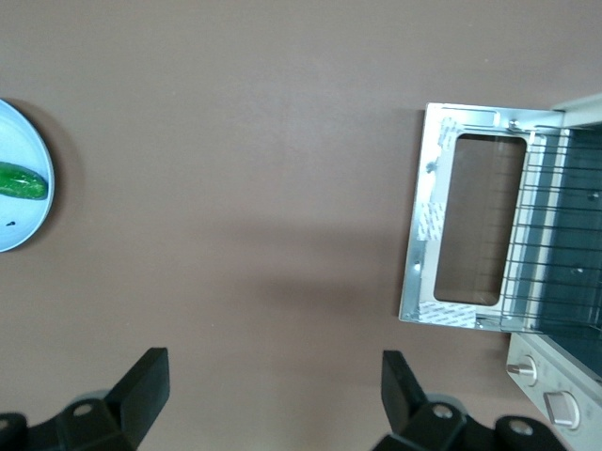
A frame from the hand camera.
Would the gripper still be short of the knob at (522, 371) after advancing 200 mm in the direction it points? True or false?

True.

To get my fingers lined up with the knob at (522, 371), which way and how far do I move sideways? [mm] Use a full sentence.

In the left-right direction, the knob at (522, 371) is displaced from the claw by 273 mm to the right.

